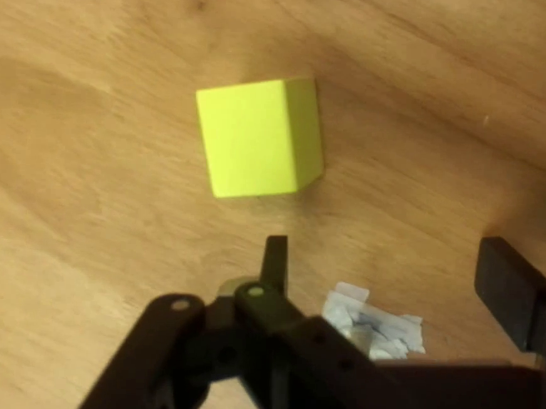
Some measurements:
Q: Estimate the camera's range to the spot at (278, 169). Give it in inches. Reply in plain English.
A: Its depth is about 5.5 in.
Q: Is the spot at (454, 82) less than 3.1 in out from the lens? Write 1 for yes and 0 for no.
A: 0
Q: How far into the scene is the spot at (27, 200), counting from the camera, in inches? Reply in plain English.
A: Close to 7.8 in.
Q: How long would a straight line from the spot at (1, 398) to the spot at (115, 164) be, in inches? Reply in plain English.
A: 5.5 in
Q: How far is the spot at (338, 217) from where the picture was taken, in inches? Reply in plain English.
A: Roughly 6.7 in.
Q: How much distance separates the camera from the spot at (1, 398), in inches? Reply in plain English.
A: 9.2 in or so.
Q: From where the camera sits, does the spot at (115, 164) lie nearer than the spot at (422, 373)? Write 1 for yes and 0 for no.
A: 0
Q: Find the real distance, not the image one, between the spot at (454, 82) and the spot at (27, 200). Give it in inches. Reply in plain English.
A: I get 6.8 in.
